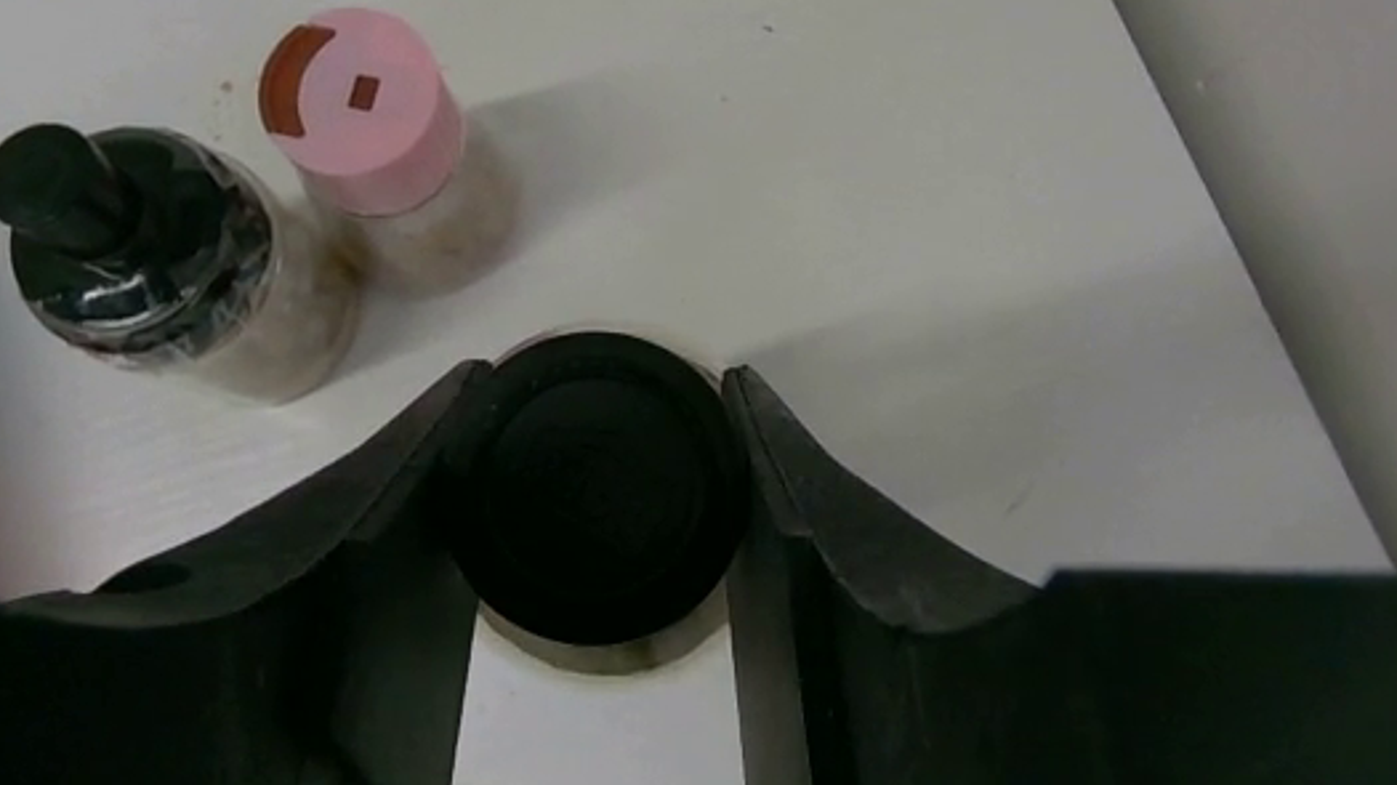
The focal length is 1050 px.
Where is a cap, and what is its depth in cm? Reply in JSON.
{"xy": [352, 97], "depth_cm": 26.4}
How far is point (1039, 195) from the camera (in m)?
0.373
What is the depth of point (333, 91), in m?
0.264
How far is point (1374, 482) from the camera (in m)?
0.356
